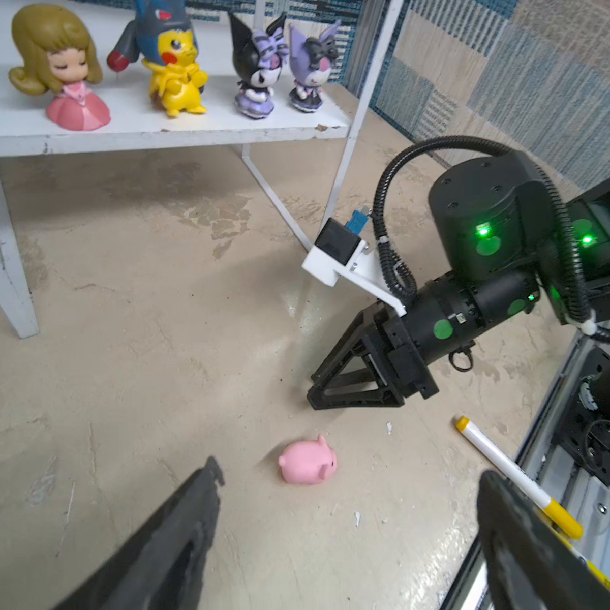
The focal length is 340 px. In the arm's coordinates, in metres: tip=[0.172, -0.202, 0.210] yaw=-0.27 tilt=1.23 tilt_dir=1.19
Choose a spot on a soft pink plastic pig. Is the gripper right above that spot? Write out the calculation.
Soft pink plastic pig: pixel (308, 460)
Spot straight below the gripper: (258, 578)
Offset right in the image ~ 0.024 m
Offset up in the image ~ 0.066 m
Image right, in the arm's axes = (cos(yaw), sin(yaw)) = (cos(-0.27), sin(-0.27)) = (0.964, -0.267)
Image up, in the arm's axes = (-sin(yaw), cos(yaw)) = (0.267, 0.964)
Move = offset right * image right + offset up * image up = 0.024 * (0.964, -0.267) + 0.066 * (0.267, 0.964) = (0.041, 0.057) m
Target = tip + move = (0.172, -0.202) + (0.041, 0.057) = (0.213, -0.145) m
Distance to move = sqrt(0.041**2 + 0.057**2) = 0.070 m
Lined up (within 0.02 m)? 0.070 >= 0.02, so no
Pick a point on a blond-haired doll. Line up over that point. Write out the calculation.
Blond-haired doll: pixel (50, 34)
Spot straight below the gripper: (258, 578)
Offset right in the image ~ -0.161 m
Offset up in the image ~ 0.187 m
Image right, in the arm's axes = (cos(yaw), sin(yaw)) = (cos(-0.27), sin(-0.27)) = (0.964, -0.267)
Image up, in the arm's axes = (-sin(yaw), cos(yaw)) = (0.267, 0.964)
Move = offset right * image right + offset up * image up = -0.161 * (0.964, -0.267) + 0.187 * (0.267, 0.964) = (-0.105, 0.223) m
Target = tip + move = (0.172, -0.202) + (-0.105, 0.223) = (0.067, 0.021) m
Distance to move = sqrt((-0.105)**2 + 0.223**2) = 0.246 m
Lined up to begin with (within 0.02 m)? 0.246 >= 0.02, so no
